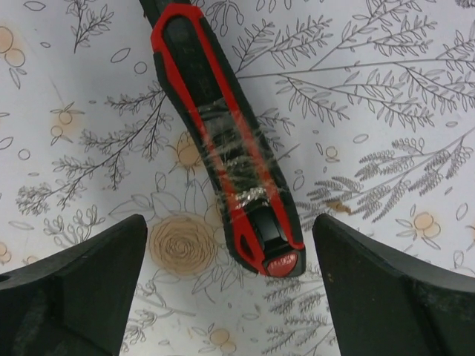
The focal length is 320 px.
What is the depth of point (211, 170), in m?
0.155
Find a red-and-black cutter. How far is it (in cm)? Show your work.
Pixel: (196, 74)
Endpoints: (197, 147), (257, 122)
Size in pixels = sqrt((257 - 197)**2 + (147 - 122)**2) = 65 px
True size ~ 3.0 cm
Distance = focal length * true size / size in pixels = 320 * 3.0 / 65 = 14.8 cm
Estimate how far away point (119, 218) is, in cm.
18.0
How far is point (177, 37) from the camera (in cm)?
14.1
